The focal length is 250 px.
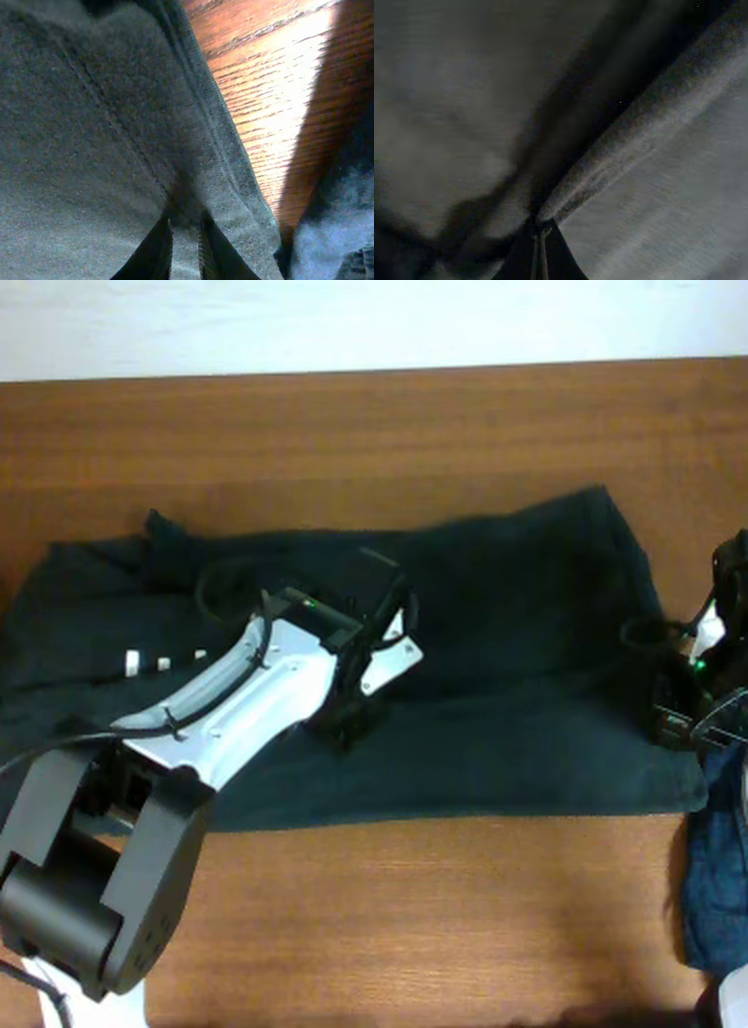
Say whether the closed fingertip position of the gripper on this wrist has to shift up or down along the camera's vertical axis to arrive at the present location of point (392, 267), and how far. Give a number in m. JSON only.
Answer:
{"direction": "down", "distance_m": 0.026}

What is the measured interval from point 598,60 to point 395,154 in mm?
92

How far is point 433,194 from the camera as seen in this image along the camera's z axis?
0.109m

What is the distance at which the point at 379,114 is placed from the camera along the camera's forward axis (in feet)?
0.323

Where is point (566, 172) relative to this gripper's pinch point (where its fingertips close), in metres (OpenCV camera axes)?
(0.009, -0.021, 0.004)

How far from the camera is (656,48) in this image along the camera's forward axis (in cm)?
8.1

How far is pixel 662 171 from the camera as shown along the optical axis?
0.094m

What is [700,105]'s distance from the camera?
84 millimetres

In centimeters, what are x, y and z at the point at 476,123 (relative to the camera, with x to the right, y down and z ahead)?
(-3.4, -0.7, 10.0)

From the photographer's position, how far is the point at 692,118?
8.6 cm

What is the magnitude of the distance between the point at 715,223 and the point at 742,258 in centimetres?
2.4

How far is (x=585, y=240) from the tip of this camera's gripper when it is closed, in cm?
2.3

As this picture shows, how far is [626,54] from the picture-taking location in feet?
0.272

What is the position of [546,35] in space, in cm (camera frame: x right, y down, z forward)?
(-0.5, -3.6, 8.9)

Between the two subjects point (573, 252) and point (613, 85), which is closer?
point (613, 85)

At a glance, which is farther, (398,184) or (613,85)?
(398,184)

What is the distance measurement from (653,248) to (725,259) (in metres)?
0.031

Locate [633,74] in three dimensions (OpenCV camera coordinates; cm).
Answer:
(2.4, -2.2, 8.5)

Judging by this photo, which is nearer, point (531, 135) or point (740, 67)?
point (740, 67)

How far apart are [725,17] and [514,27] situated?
0.213 ft

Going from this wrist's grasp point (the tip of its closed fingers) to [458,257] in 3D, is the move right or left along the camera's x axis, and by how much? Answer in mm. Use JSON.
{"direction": "left", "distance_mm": 44}

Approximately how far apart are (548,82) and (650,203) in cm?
6.1

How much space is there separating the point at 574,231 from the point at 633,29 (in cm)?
7.9

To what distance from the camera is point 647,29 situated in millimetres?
79

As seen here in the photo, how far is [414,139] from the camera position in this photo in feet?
0.330
